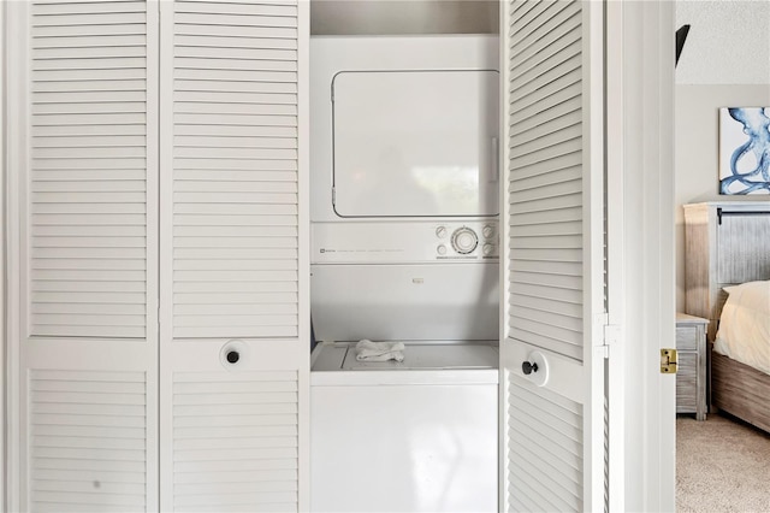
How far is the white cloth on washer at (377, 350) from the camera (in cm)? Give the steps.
Opposite edges: (355, 349), (403, 352)
Physical span: about 18.7 cm
Span in the image = sqrt((403 - 355)^2 + (352 - 349)^2) = 48 px
Focal length: about 400 px
Distance = focal length * physical span / span in the image = 400 * 18.7 / 48 = 155.8 cm
